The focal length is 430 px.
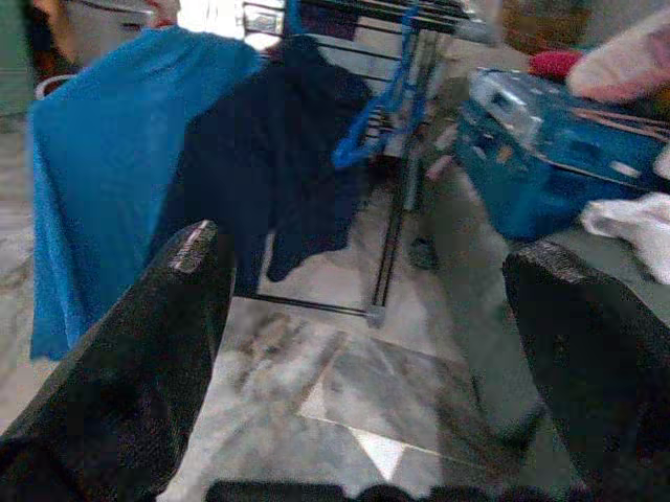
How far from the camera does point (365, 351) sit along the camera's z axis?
3.773ft

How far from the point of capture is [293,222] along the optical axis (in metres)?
0.693

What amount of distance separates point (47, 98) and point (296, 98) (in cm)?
30.6

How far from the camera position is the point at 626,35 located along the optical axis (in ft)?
3.096

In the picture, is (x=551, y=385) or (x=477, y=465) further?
(x=477, y=465)

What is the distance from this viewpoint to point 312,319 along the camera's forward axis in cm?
121.8

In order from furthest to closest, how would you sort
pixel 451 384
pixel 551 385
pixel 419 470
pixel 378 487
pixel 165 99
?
pixel 451 384 → pixel 419 470 → pixel 165 99 → pixel 551 385 → pixel 378 487

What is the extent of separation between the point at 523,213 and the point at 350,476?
25.55 inches

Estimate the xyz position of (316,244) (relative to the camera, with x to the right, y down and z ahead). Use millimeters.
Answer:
(-37, -2, 778)

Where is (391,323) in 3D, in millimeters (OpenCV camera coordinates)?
(162, 235, 1263)

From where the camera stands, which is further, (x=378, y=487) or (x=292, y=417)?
(x=292, y=417)

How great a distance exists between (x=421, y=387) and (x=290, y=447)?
374 millimetres

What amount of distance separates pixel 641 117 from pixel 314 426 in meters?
0.963

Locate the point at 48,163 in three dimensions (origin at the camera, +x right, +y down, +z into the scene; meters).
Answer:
(-0.364, -0.103, 0.531)

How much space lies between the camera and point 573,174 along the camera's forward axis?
819 millimetres

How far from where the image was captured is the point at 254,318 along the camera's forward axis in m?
1.181

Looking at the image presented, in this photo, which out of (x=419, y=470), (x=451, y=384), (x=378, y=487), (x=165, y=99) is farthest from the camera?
(x=451, y=384)

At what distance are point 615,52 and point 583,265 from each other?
1.123 m

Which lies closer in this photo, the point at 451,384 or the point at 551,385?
the point at 551,385

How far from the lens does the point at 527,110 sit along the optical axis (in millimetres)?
913

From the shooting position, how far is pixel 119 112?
0.578 meters

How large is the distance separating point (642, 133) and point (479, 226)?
381mm

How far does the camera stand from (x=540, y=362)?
3.58 inches
